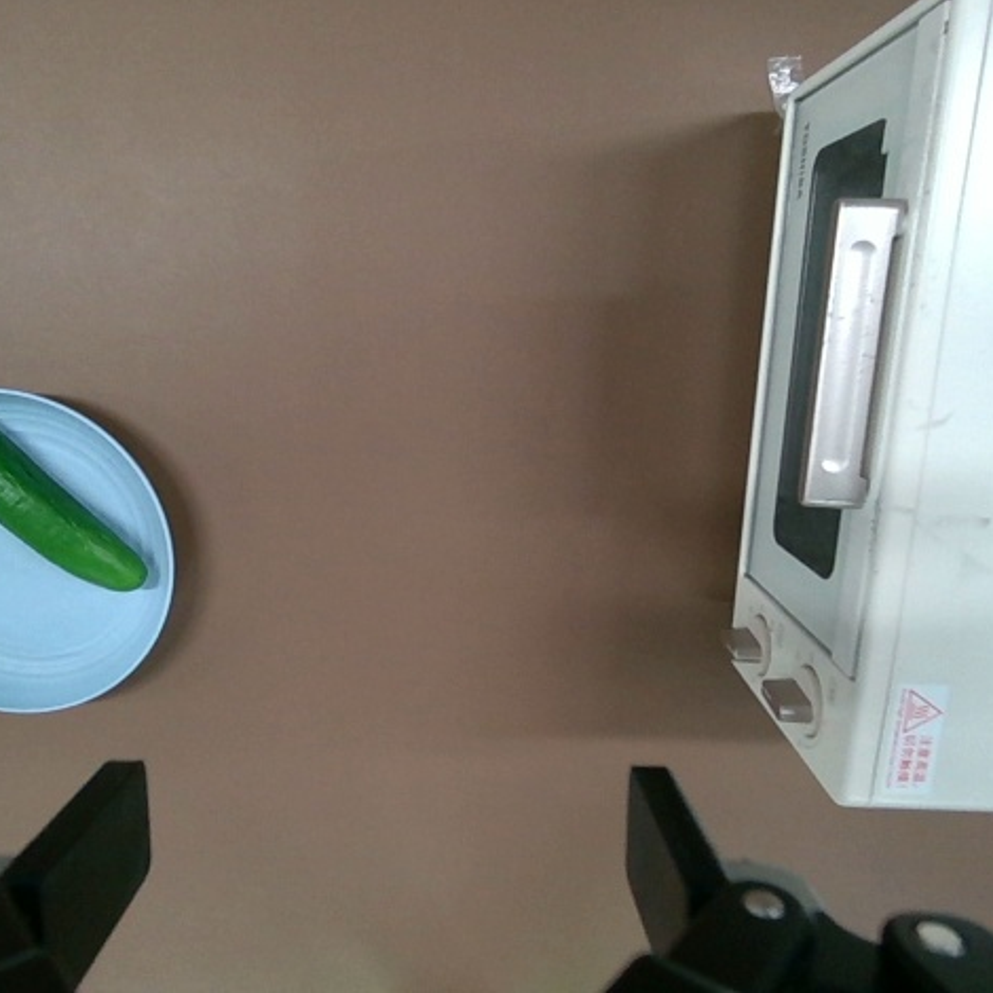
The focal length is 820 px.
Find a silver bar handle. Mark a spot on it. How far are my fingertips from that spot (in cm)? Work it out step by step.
Where the fingertips would meet: pixel (404, 767), depth ~ 15.5 cm
Silver bar handle: pixel (850, 353), depth ~ 35.4 cm
Forward = object depth - fingertip depth = 35.4 - 15.5 = 19.9 cm
Right of the fingertips ~ 18.2 cm
Down from the fingertips ~ -11.2 cm
Distance = sqrt(forward**2 + right**2 + down**2) = sqrt(19.9**2 + 18.2**2 + (-11.2)**2) = 29.2 cm
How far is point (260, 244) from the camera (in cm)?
52.8
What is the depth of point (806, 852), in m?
0.621
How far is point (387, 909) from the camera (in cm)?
63.3
